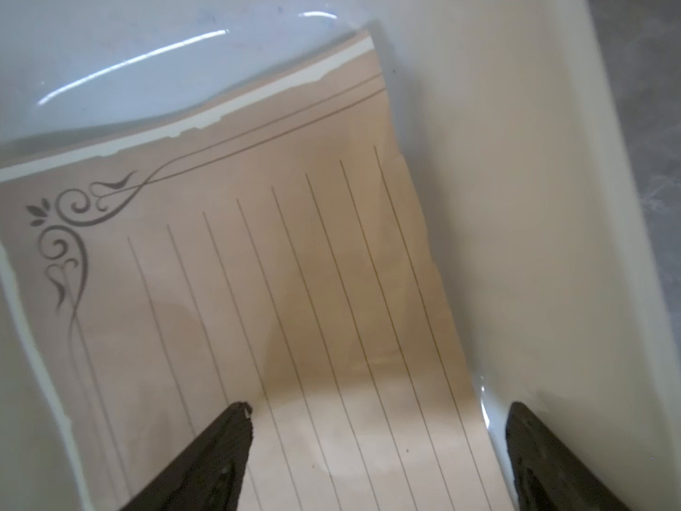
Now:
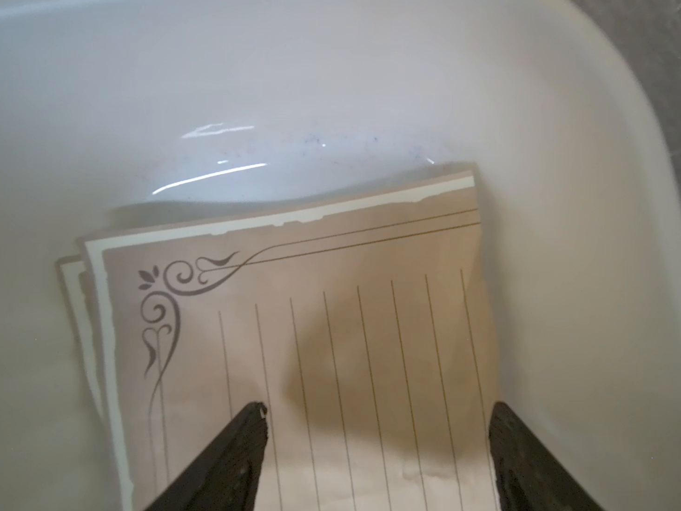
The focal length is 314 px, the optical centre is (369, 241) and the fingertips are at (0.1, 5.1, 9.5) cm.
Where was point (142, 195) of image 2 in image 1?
[24, 109]
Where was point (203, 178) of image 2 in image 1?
[92, 79]
